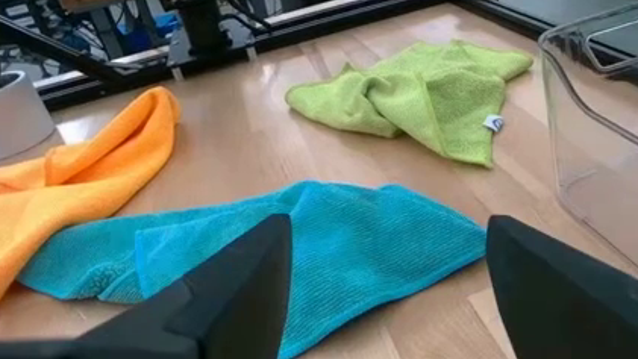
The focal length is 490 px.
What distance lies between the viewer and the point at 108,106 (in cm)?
66.8

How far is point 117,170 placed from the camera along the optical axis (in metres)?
0.475

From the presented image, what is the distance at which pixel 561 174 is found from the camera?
1.017 ft

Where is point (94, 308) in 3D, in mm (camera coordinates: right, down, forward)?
(-148, 85, 339)

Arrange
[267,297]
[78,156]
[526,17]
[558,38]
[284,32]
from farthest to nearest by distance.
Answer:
[284,32] → [526,17] → [78,156] → [558,38] → [267,297]

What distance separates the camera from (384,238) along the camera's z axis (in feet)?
1.009

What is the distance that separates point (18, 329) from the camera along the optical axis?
1.109 ft

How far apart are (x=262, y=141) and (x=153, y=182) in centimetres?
10.7

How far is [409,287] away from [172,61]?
53.0cm

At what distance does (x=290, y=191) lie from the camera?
13.47 inches

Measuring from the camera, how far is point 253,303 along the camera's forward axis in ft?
0.257

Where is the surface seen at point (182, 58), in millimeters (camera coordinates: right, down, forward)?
(-189, -169, 694)

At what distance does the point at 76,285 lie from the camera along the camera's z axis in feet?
1.157

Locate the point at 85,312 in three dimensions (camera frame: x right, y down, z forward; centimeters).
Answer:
(-15.3, 8.7, 33.6)

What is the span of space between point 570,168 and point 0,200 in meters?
0.473

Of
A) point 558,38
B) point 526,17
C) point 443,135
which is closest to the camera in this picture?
point 558,38

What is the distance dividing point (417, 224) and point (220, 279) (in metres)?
0.246

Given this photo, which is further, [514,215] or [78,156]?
[78,156]

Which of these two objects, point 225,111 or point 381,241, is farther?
point 225,111

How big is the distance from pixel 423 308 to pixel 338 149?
0.199 m

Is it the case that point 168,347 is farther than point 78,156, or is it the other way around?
point 78,156

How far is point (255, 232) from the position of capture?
97 millimetres

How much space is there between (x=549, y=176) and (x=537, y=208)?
0.037 m
